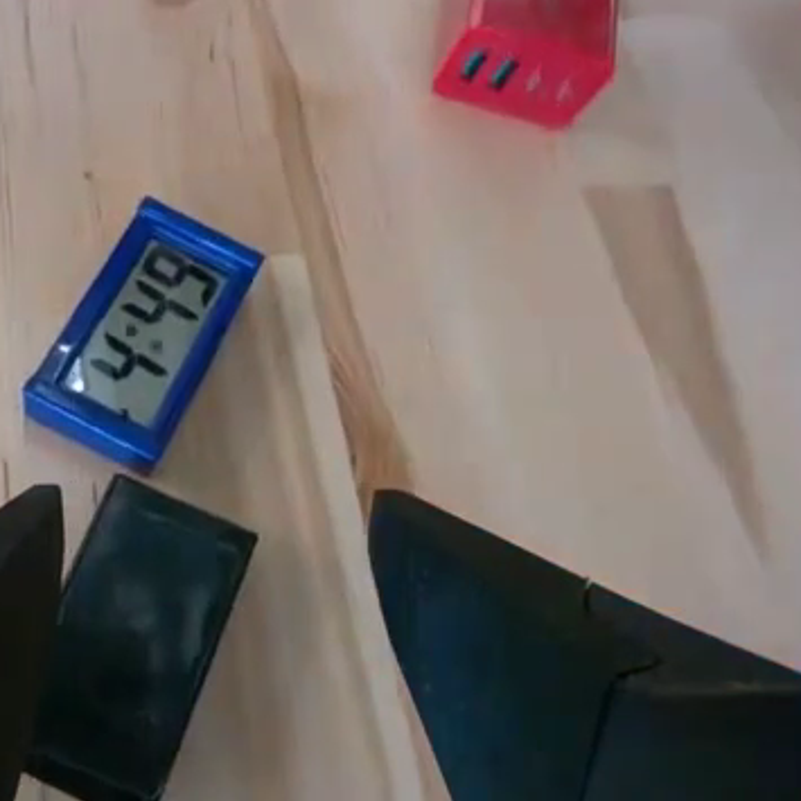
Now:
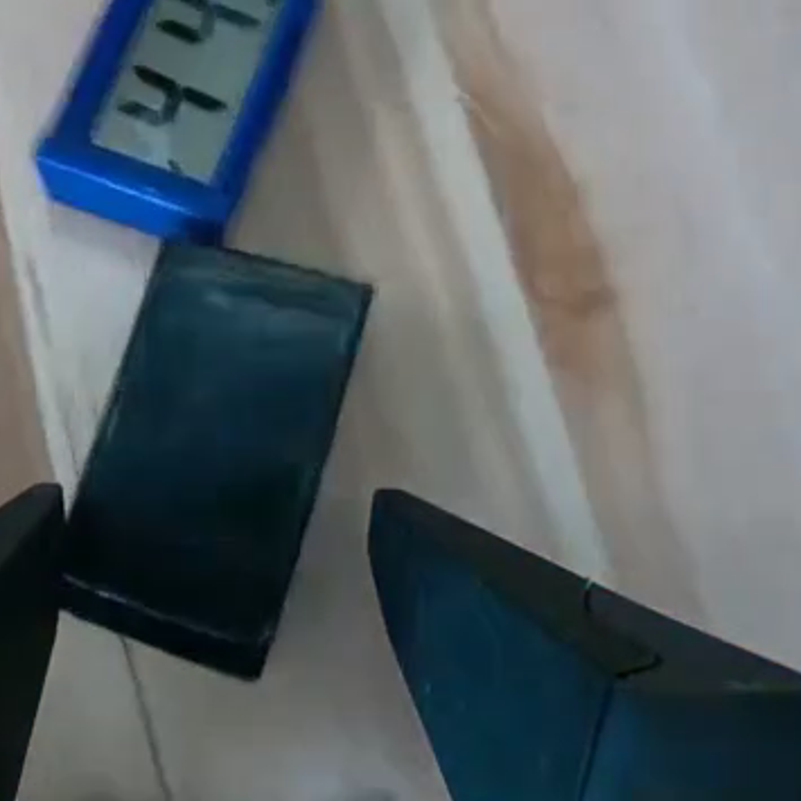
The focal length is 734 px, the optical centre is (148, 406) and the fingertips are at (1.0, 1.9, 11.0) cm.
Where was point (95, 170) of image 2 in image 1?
[65, 405]
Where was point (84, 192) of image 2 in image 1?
[53, 420]
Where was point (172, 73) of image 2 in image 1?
[130, 342]
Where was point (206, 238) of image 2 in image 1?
[141, 469]
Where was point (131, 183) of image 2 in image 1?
[91, 420]
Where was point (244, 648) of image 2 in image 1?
out of view
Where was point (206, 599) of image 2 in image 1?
[115, 752]
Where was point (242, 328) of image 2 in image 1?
[163, 542]
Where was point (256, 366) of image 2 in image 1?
[169, 572]
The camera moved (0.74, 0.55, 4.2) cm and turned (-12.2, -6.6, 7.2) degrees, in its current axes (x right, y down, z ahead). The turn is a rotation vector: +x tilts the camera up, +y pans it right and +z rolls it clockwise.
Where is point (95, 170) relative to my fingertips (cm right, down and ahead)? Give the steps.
In image 1: (65, 405)
Lens distortion: small
Corrected for the turn = (65, 405) rotated by (12.2, 6.6, -7.2) degrees = (140, 252)
Parallax in y = 252 - 170 = 82 px
Pixels from centre = 252 - 406 = -154 px
Depth = (focal length * move down - pixels from centre * move ahead) / parallax = (734 * 0.55 - (-154) * 4.2) / 82 = (403.7 - (-646.8)) / 82 = 1050.5 / 82 = 12.8 cm
Right of the camera = (x - centre x) * depth / focal length = (95 - 148) * 12.8 / 734 = -0.9 cm
Down from the camera = (y - centre y) * depth / focal length = (170 - 406) * 12.8 / 734 = -4.1 cm
Offset = (right, down, depth) - fingertips = (-0.9, -4.1, 12.8) - (1.0, 1.9, 11.0) = (-1.9, -6.0, 1.8) cm
Is that point where the fingertips would close? no
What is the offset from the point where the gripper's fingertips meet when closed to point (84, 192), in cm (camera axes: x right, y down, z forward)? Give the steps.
In image 1: (53, 420)
Lens distortion: small
Corrected for the turn = (53, 420) rotated by (12.2, 6.6, -7.2) degrees = (130, 269)
Parallax in y = 269 - 192 = 77 px
Pixels from centre = 269 - 406 = -137 px
Depth = (focal length * move down - pixels from centre * move ahead) / parallax = (734 * 0.55 - (-137) * 4.2) / 77 = (403.7 - (-575.4)) / 77 = 979.1 / 77 = 12.7 cm
Right of the camera = (x - centre x) * depth / focal length = (84 - 148) * 12.7 / 734 = -1.1 cm
Down from the camera = (y - centre y) * depth / focal length = (192 - 406) * 12.7 / 734 = -3.7 cm
Offset = (right, down, depth) - fingertips = (-1.1, -3.7, 12.7) - (1.0, 1.9, 11.0) = (-2.1, -5.6, 1.7) cm
Is that point where the fingertips would close? no
